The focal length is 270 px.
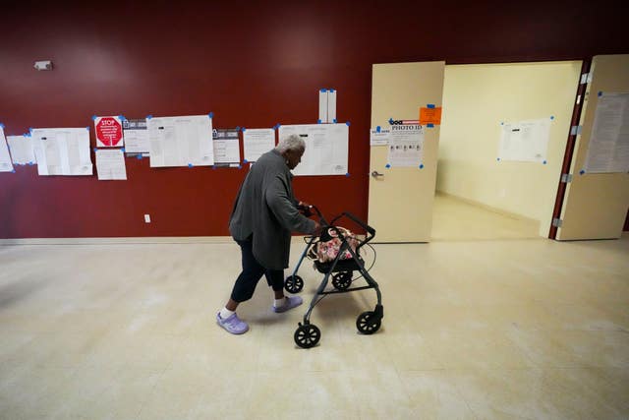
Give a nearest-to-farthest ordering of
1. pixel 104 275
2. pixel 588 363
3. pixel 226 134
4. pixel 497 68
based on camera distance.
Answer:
pixel 588 363 < pixel 104 275 < pixel 226 134 < pixel 497 68

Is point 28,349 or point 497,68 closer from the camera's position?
point 28,349

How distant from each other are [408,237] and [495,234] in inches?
55.1

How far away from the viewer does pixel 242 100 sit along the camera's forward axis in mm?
3391

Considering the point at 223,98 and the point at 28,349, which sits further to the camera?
the point at 223,98

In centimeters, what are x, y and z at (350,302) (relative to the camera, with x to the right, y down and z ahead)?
(31, 80, 237)

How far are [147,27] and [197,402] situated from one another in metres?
3.86

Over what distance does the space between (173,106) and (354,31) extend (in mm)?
2374

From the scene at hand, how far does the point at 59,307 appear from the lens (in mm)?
2350

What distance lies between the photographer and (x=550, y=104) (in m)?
3.81

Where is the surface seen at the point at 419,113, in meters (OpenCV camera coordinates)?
(1.26, -1.16, 3.29)

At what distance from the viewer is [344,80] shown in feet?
10.9

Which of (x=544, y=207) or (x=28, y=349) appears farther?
(x=544, y=207)

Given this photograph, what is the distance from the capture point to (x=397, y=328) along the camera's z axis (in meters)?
2.03

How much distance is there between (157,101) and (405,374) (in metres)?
3.83

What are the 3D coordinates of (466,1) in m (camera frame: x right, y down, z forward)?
(1.73, -2.37, 3.11)

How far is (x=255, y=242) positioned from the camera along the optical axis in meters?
1.79

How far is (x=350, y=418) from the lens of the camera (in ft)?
4.48

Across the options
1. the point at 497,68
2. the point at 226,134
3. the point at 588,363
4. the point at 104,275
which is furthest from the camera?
the point at 497,68

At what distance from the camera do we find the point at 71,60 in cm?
332

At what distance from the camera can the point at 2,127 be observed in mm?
3529

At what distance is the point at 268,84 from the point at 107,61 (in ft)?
6.42

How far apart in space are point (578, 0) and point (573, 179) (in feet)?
6.73
